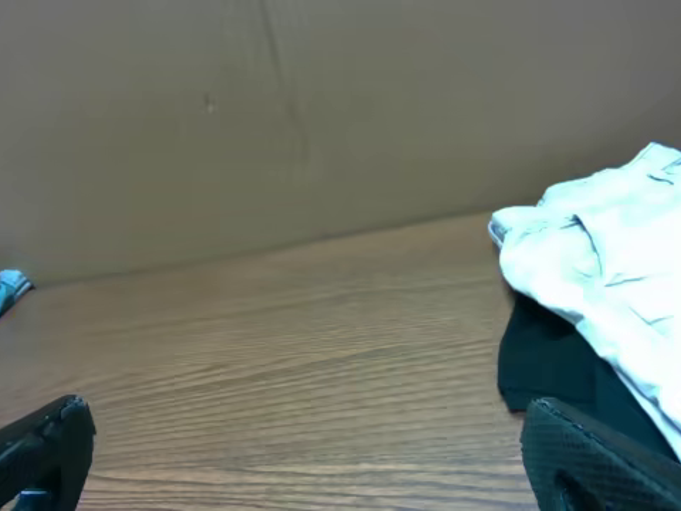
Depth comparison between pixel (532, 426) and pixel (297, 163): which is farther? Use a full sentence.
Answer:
From the camera's viewpoint, the farther of pixel (532, 426) and pixel (297, 163) is pixel (297, 163).
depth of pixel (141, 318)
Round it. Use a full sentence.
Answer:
Relative to the camera, pixel (141, 318) sits at a depth of 22 in.
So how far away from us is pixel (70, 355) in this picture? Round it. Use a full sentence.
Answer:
Along the camera's viewing axis, pixel (70, 355) is 21 in out.
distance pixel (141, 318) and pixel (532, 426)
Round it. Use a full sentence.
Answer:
The vector from pixel (141, 318) to pixel (532, 426) has a length of 22 in.
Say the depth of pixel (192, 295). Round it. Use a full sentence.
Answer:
The range from the camera to pixel (192, 295) is 23 in.
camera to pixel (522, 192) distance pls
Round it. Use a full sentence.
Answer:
Pixel (522, 192) is at a depth of 24 in.
